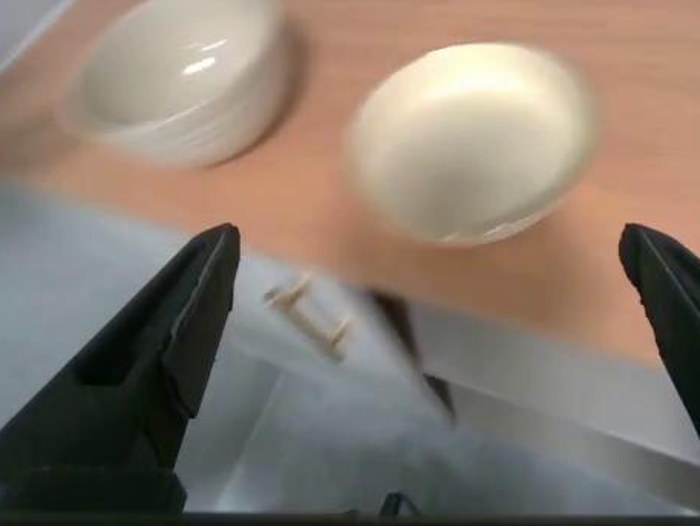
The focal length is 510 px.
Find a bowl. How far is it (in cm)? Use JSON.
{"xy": [471, 137], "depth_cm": 31.1}
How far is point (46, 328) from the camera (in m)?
0.63
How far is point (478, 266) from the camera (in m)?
0.26
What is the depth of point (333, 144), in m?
0.34
